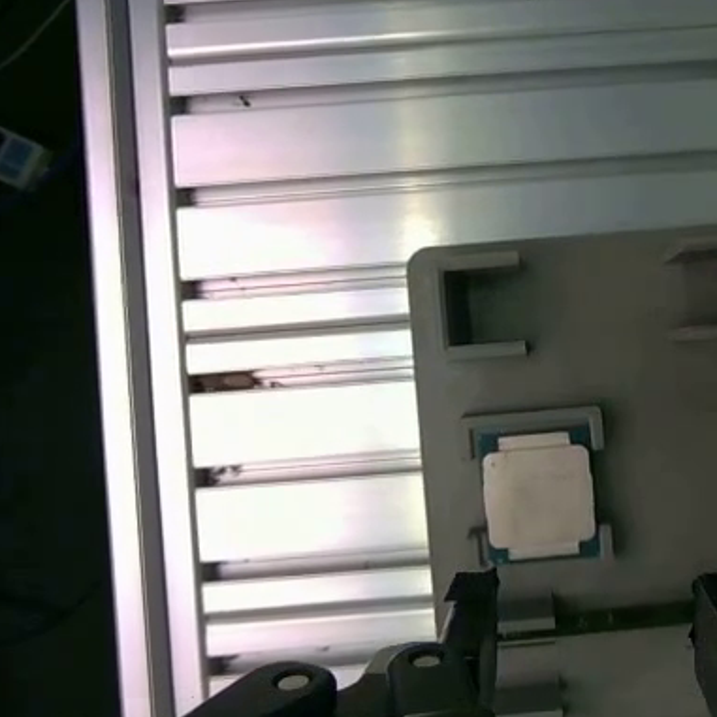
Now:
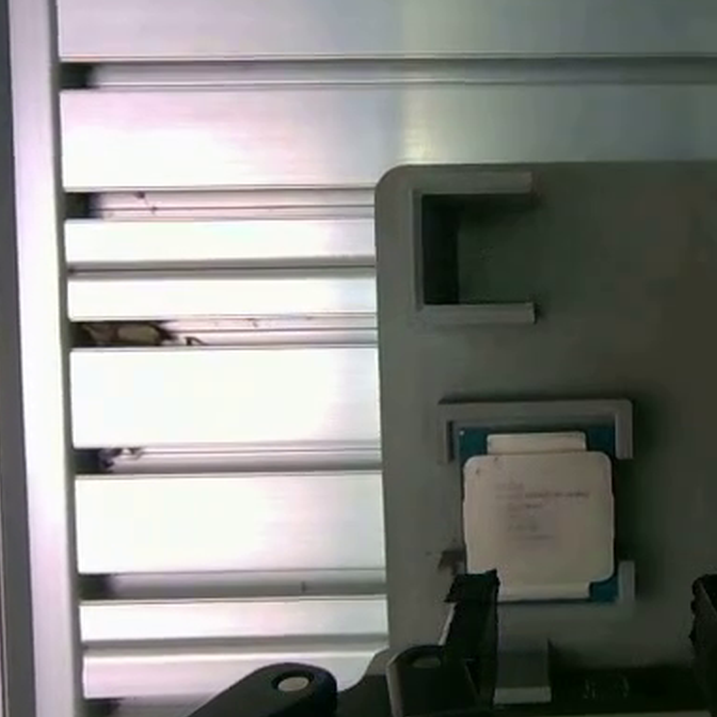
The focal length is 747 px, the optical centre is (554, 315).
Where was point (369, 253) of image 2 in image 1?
[404, 311]
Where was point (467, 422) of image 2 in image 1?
[483, 429]
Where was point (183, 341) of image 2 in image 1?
[268, 385]
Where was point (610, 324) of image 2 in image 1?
[582, 353]
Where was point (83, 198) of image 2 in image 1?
[192, 284]
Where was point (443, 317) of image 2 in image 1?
[461, 354]
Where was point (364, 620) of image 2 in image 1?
[414, 585]
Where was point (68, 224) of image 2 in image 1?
[184, 304]
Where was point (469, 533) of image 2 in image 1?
[489, 511]
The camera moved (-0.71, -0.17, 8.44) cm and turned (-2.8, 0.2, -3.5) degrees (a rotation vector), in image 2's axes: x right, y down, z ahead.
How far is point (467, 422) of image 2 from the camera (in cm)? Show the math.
In image 1: (483, 429)
Lens distortion: small
Without the rotation = (483, 429) rotated by (2.8, -0.2, 3.5) degrees = (475, 387)
Parallax in y = 387 - 422 = -35 px
Pixels from centre = 387 - 315 = 72 px
Depth = (focal length * move down - pixels from centre * move ahead) / parallax = (747 * (-0.17) - 72 * 8.44) / (-35) = (-126.99 - 607.68) / (-35) = -734.67 / (-35) = 21.0 cm
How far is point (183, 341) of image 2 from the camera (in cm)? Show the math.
In image 1: (268, 385)
Lens distortion: small
Without the rotation = (268, 385) rotated by (2.8, -0.2, 3.5) degrees = (263, 331)
Parallax in x = 263 - 183 = 80 px
Pixels from centre = 263 - 554 = -291 px
Depth = (focal length * move right - pixels from centre * move ahead) / parallax = (747 * (-0.71) - (-291) * 8.44) / 80 = (-530.37 - (-2456.04)) / 80 = 1925.67 / 80 = 24.1 cm
